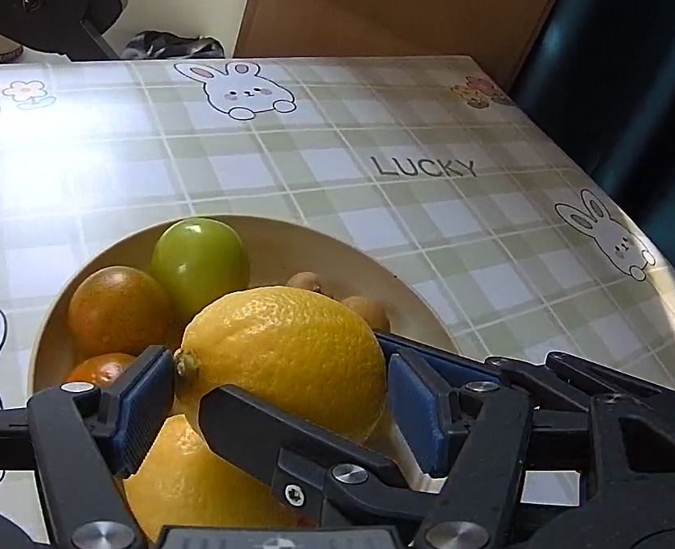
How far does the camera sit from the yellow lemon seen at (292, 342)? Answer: about 0.146 meters
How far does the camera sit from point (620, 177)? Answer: about 0.572 meters
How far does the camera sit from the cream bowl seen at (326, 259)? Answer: about 0.305 meters
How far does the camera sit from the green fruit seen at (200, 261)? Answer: about 0.249 meters
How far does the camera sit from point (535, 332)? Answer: about 0.347 meters
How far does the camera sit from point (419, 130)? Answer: about 0.461 meters
